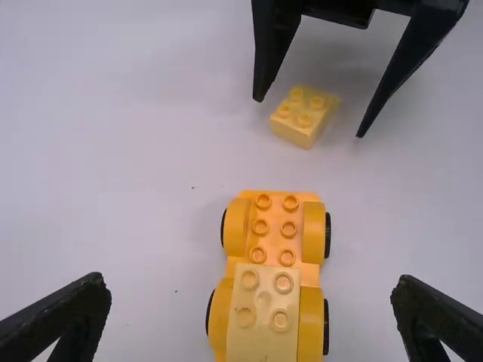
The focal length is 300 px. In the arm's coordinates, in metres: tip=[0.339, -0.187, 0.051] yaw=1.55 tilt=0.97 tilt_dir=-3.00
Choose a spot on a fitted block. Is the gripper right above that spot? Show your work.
Fitted block: at (265, 335)
Where the gripper would land: (271, 305)
Offset right in the image ≈ -0.004 m
Offset up in the image ≈ -0.012 m
Image right, in the arm's axes = (cos(yaw), sin(yaw)) = (cos(1.55), sin(1.55)) = (0.021, 1.000)
Image up, in the arm's axes = (-sin(yaw), cos(yaw)) = (-1.000, 0.021)
Move = offset right × image right + offset up × image up = -0.004 × (0.021, 1.000) + (-0.012) × (-1.000, 0.021) = (0.012, -0.004) m
New position = tip + move = (0.339, -0.187) + (0.012, -0.004) = (0.351, -0.191) m
Distance to move = √(0.012² + (-0.004)²) = 0.013 m
Lined up (within 0.02 m)? 0.013 < 0.02, so yes
